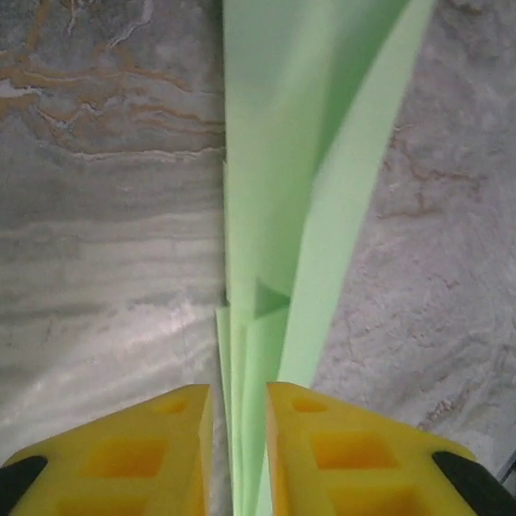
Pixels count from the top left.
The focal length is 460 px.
Operator: Shift needed to aim at the paper located at (324, 26), excluding any forward motion in cm? Count right and up as positive.
Robot: [+2.7, +6.8]
Operator: How far ahead of the fingertips is the paper located at (324, 26), measured along the gripper's pointing direction in cm?
Robot: 8.9
